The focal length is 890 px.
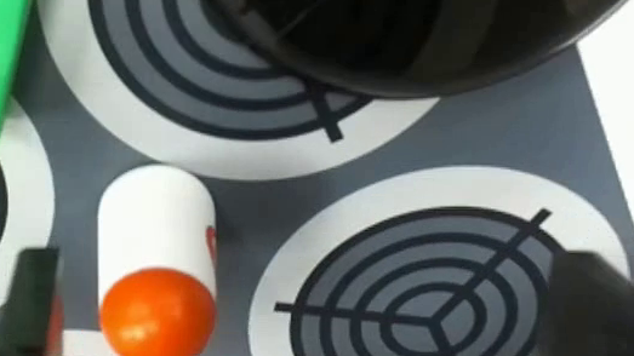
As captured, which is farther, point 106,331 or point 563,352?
point 106,331

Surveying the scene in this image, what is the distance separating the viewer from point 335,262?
0.277 m

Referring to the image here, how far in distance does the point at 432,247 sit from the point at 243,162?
0.065 metres

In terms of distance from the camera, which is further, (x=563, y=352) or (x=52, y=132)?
(x=52, y=132)

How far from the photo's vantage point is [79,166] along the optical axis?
9.75 inches

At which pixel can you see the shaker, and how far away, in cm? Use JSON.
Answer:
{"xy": [154, 223], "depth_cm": 22.9}

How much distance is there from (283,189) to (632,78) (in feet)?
0.317

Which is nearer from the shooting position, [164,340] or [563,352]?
[563,352]

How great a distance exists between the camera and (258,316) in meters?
0.286

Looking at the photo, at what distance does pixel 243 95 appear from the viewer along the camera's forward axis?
24.2 cm

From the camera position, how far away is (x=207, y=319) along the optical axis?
0.705ft

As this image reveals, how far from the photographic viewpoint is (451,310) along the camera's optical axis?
0.294 m

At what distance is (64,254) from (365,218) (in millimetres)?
91

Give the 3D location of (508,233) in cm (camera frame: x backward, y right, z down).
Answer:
(-28.0, 5.5, 1.6)

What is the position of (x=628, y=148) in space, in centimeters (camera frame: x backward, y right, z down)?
(-26.9, 8.4, -0.8)

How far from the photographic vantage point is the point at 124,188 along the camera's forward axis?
0.805 ft

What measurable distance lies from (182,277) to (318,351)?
96 mm

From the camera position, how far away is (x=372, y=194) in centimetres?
26.6
